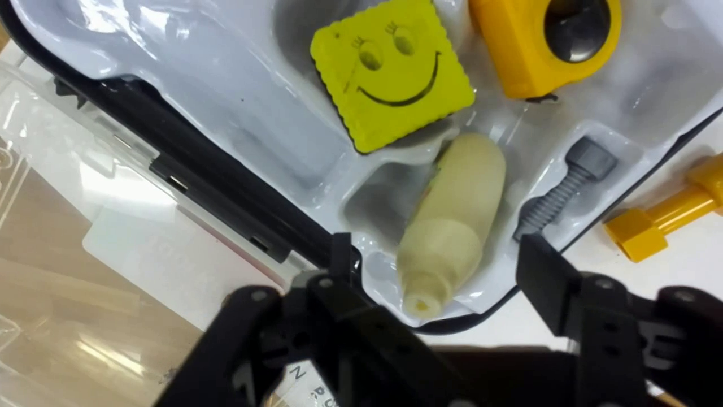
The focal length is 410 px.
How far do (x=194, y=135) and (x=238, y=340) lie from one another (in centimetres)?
12.1

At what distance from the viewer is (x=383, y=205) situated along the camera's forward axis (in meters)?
0.224

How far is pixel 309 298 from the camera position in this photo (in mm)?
116

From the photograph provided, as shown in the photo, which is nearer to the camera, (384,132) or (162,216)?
(384,132)

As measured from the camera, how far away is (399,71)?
160 mm

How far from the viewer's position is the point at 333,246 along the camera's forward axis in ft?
0.484

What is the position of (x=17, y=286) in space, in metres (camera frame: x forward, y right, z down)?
(0.278, -0.230, 0.055)

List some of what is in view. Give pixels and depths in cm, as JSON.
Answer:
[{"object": "pale-yellow container", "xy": [454, 209], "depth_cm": 16.1}]

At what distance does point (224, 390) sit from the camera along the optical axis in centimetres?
8.2

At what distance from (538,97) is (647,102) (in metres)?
0.051

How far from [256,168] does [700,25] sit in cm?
18.7

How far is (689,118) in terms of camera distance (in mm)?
173

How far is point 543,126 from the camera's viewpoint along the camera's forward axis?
19.8 cm

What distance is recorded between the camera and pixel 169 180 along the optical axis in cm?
19.3

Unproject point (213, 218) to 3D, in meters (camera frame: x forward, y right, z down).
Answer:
(0.235, -0.083, 0.007)

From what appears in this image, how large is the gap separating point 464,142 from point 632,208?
0.375 feet

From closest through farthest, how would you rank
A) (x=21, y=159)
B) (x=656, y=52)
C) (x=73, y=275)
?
(x=656, y=52), (x=21, y=159), (x=73, y=275)

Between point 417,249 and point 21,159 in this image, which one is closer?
point 417,249
